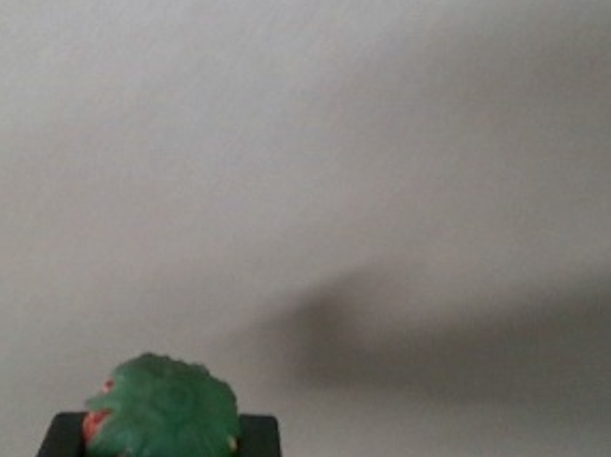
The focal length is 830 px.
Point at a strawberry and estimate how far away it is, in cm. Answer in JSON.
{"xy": [163, 426], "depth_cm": 14.3}
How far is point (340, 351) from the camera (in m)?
0.209
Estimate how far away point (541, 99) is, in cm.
18.1
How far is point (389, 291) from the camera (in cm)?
20.1
